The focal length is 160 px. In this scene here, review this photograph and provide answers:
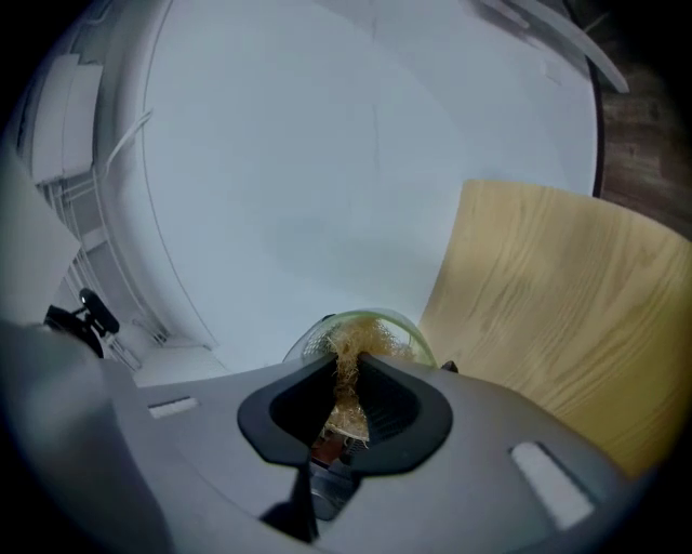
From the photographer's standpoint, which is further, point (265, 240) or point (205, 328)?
point (205, 328)

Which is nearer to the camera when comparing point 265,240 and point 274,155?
point 274,155

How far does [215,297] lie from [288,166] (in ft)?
2.63

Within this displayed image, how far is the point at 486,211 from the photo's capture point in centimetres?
26.7

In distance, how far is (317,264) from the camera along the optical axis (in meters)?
0.55

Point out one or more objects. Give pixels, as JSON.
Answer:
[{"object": "scrubber", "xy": [347, 399]}]

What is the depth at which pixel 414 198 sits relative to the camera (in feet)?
1.28

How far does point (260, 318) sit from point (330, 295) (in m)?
0.45

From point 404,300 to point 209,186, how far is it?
0.83 m

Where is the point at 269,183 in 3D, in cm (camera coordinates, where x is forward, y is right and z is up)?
(42.5, -23.5, 27.4)

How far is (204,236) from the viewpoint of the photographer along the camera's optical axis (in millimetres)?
560

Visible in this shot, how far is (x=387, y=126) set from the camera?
1.012 feet

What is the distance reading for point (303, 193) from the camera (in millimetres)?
431

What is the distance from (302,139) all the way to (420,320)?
2.346ft

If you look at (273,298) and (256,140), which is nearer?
(256,140)

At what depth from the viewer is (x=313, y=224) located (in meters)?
0.48

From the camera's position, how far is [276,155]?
37.9 centimetres

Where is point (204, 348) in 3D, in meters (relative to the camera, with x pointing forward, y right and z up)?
(1.129, -1.307, -0.678)
